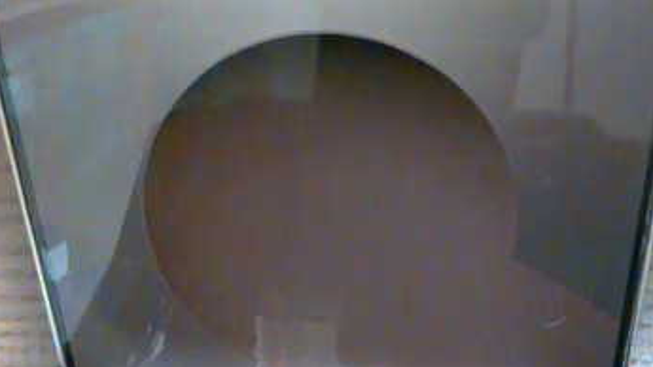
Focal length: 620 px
The camera sees the phone at pixel (337,203) at a depth of 3.1 inches.
The depth of point (356,203) is 3.1 inches.
The straight-line distance between point (125,265) and the phone at pixel (337,203) is 1.2 inches.
In this image, the depth of point (445,262) is roughly 3.1 inches.
In this image, the depth of point (529,95) is roughly 2.9 inches.
